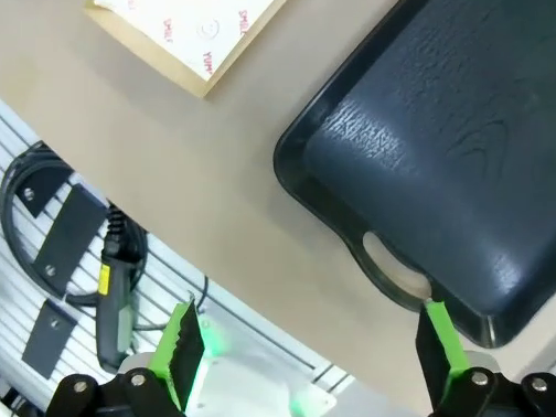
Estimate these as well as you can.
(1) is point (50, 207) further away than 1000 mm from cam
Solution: no
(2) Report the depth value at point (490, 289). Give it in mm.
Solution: 338 mm
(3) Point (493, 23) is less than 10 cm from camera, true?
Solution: no
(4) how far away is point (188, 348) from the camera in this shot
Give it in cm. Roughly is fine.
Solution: 14 cm
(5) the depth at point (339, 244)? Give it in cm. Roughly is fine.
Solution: 33 cm
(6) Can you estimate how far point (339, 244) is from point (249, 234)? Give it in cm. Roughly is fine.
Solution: 8 cm
